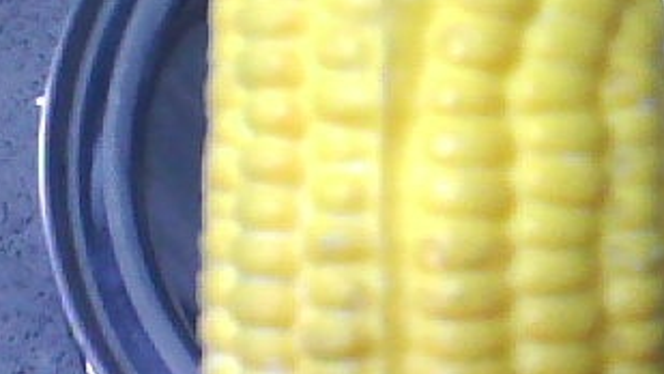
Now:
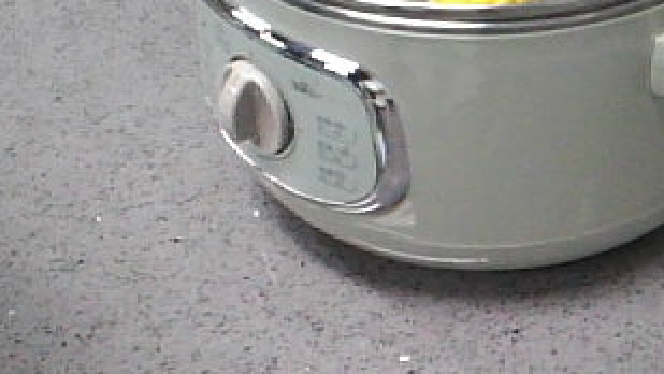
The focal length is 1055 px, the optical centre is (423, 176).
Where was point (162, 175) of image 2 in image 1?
hidden
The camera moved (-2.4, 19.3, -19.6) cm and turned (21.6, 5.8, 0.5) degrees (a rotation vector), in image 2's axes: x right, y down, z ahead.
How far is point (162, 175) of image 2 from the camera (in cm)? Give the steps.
In image 1: hidden, so can't triangulate
Estimated depth ≈ 51.3 cm
